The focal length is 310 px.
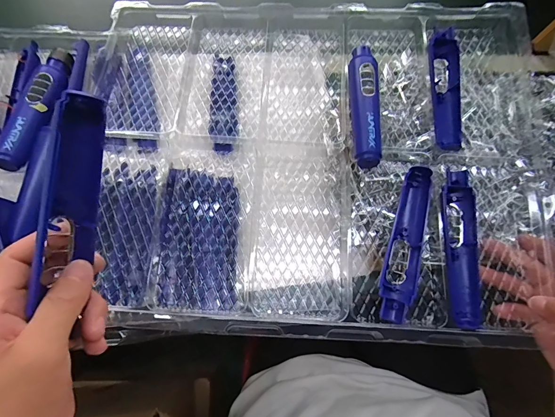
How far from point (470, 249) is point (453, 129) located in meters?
0.146

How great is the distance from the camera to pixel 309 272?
350 millimetres

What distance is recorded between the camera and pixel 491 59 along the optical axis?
424mm

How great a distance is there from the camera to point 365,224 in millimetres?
374

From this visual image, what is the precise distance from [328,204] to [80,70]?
381 millimetres

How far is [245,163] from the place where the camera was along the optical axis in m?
0.383

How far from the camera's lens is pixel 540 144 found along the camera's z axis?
1.325 ft

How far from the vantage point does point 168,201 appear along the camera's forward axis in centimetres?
36.4

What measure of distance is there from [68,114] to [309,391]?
43.5 centimetres

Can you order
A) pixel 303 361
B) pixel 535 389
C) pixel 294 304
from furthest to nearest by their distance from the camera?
pixel 535 389 > pixel 303 361 > pixel 294 304

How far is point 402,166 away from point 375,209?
6.7 cm

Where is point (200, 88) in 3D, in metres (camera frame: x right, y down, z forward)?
(-0.103, -0.159, 0.418)

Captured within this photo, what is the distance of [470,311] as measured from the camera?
33.7cm

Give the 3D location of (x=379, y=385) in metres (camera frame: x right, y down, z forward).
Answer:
(0.135, 0.236, 0.418)

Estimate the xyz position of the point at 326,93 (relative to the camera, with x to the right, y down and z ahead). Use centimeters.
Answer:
(6.5, -15.3, 41.7)

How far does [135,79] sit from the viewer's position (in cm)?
42.4

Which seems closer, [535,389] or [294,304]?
[294,304]

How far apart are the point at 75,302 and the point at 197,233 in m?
0.158

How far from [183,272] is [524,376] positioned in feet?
2.412

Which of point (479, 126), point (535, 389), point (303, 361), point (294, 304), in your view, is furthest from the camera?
point (535, 389)

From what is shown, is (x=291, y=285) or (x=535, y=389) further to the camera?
(x=535, y=389)

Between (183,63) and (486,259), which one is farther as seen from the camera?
(183,63)

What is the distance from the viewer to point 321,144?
393 mm
